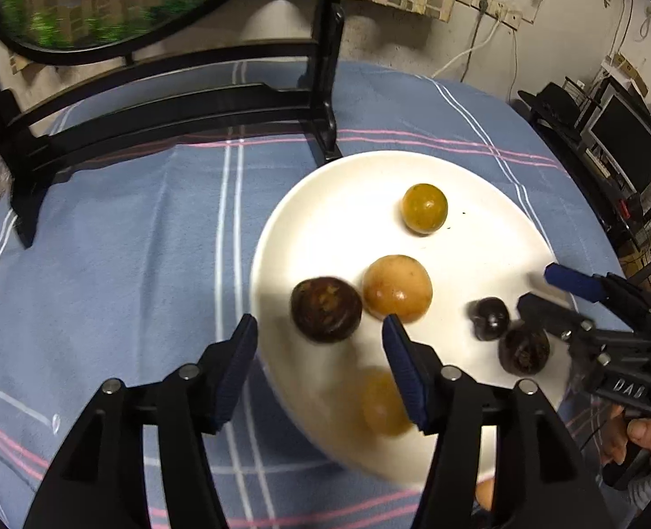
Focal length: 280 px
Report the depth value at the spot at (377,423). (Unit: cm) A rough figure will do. 12 cm.
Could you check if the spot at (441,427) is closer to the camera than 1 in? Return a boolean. False
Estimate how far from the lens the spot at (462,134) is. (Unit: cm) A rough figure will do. 29 cm.
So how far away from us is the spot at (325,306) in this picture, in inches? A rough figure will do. 6 in.
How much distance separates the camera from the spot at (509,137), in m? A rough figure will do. 0.31 m.
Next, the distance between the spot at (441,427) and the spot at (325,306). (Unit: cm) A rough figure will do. 10 cm.
